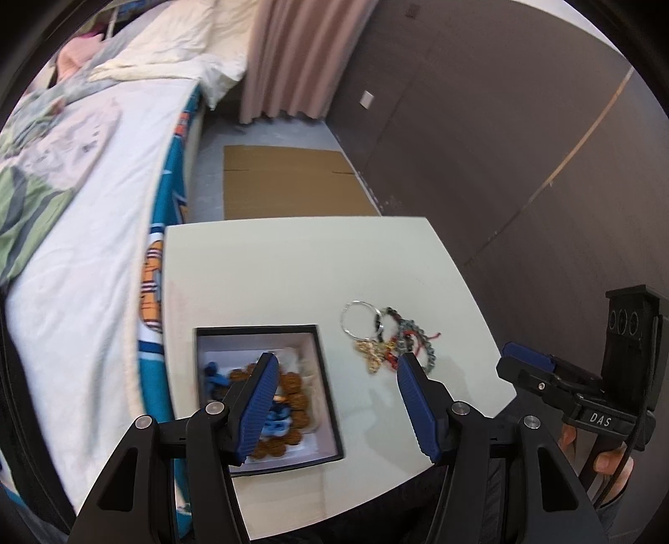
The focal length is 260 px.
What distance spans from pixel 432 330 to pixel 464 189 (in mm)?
639

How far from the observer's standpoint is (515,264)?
2.020ft

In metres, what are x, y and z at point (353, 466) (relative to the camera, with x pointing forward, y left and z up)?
(0.212, -0.017, -0.174)

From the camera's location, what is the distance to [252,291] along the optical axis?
0.28m

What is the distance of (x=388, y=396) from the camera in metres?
0.27

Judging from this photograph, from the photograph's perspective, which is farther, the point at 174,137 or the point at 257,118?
the point at 257,118

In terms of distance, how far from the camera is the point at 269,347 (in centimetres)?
23.1

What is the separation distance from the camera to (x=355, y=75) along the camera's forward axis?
44.86 inches

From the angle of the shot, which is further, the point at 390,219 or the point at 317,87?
the point at 317,87

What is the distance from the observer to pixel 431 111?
30.50 inches

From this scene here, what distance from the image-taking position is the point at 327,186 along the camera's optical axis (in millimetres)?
1155

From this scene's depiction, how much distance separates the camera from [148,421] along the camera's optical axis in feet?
0.20

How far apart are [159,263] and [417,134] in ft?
3.34

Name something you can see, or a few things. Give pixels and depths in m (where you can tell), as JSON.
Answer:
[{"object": "white table", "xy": [292, 267], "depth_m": 0.311}, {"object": "black box", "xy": [327, 403], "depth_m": 0.192}, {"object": "dark wall", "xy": [522, 125], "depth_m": 0.482}, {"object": "bed", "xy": [92, 218]}]

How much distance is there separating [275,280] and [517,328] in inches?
27.63

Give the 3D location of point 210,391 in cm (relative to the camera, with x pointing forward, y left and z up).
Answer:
(18.2, 10.4, -8.3)

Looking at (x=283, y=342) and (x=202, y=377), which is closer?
(x=202, y=377)

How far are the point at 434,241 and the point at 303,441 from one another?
0.38 meters
